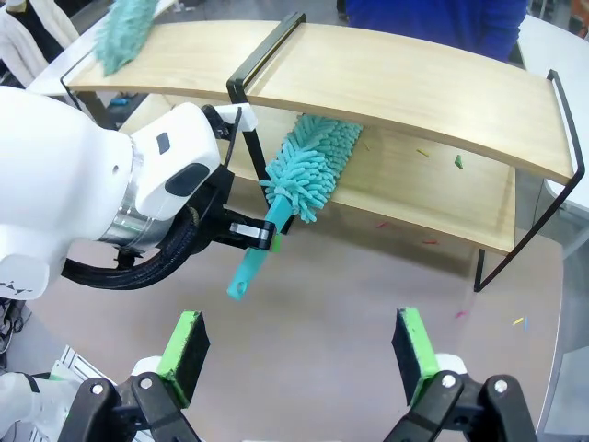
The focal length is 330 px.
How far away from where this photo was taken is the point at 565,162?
10.82 inches

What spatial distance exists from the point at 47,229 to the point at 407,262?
569mm

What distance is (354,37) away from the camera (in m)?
0.412

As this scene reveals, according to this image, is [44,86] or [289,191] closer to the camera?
[289,191]

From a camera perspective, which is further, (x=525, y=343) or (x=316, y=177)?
(x=525, y=343)

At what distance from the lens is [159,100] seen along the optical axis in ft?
2.264

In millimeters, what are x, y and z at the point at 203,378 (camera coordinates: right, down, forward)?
(-164, 273, 543)

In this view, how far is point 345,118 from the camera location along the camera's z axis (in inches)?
13.61

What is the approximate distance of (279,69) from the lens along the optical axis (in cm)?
38.9

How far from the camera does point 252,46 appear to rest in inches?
16.87

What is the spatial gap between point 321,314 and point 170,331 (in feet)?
0.959

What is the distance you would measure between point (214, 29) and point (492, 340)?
721 mm

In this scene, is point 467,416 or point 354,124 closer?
point 467,416

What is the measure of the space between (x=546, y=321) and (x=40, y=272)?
0.743m

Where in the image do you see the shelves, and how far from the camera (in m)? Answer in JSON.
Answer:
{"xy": [397, 78], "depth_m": 0.357}

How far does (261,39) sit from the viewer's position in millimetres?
436

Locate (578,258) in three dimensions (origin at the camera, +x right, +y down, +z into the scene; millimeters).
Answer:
(1461, 160, 1264)

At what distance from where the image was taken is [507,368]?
47.2cm

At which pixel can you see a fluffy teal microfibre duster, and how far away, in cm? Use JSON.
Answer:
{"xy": [309, 166], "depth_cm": 42.8}
